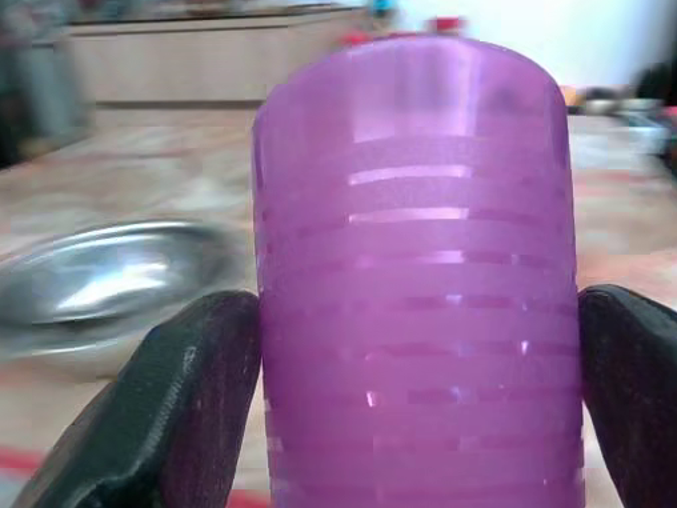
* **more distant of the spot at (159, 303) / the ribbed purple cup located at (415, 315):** the spot at (159, 303)
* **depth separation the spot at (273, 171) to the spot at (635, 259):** 329 millimetres
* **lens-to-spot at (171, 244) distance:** 375 millimetres
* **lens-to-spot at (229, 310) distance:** 90 millimetres
